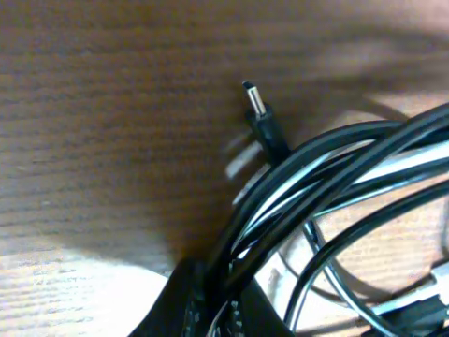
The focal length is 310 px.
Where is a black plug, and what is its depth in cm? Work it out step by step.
Pixel: (259, 116)
Opposite edges: (243, 82), (282, 160)
Size in pixels = √((282 - 243)² + (160 - 82)²) = 87 px
True size ≈ 2.2 cm
Distance from the camera = focal length · true size / size in pixels = 310 · 2.2 / 87 = 7.8 cm
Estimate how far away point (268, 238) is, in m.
0.079
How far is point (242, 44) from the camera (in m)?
0.069
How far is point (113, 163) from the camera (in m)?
0.076
